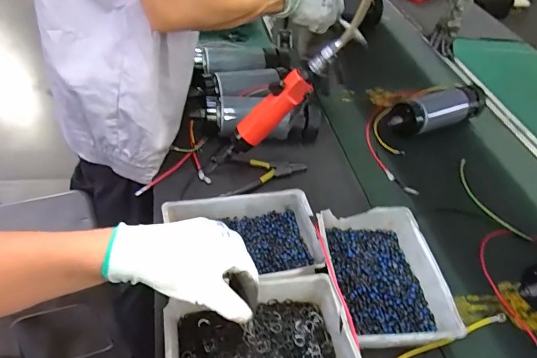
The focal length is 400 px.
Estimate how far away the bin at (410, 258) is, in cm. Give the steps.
Edges: (368, 210), (417, 346)
Real size across the view ~ 19.2 cm
Size in pixels = sqrt((417 - 368)**2 + (346 - 210)**2) = 145 px
Distance = focal length * real size / size in pixels = 400 * 19.2 / 145 = 53.0 cm
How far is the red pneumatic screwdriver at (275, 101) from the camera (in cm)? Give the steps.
Edges: (212, 163), (344, 39)
Real size across the view ~ 27.0 cm
Size in pixels = sqrt((344 - 212)**2 + (163 - 39)**2) = 181 px
Distance = focal length * real size / size in pixels = 400 * 27.0 / 181 = 59.7 cm
